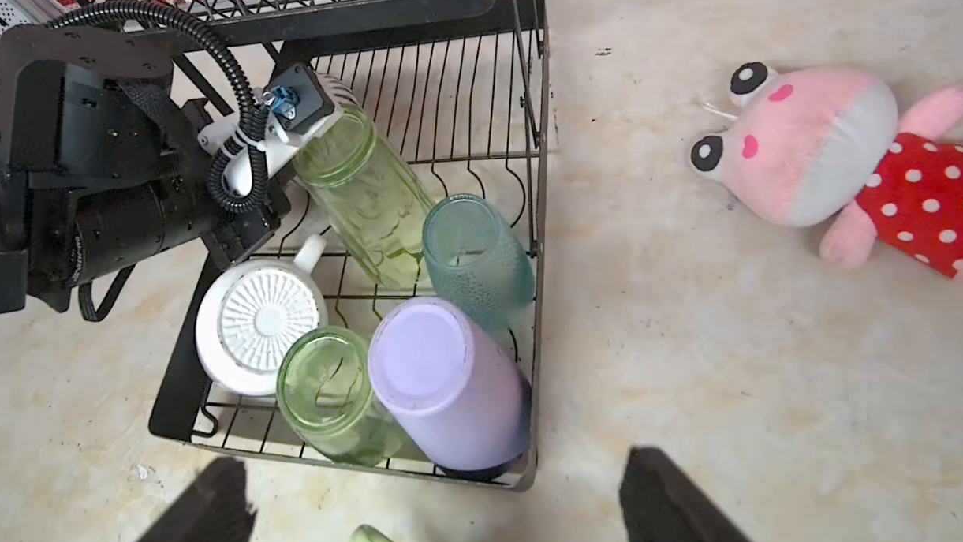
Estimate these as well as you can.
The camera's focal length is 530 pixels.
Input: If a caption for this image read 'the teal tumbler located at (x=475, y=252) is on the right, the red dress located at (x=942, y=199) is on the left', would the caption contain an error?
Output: yes
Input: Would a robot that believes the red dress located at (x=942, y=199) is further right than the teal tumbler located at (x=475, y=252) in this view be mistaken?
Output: no
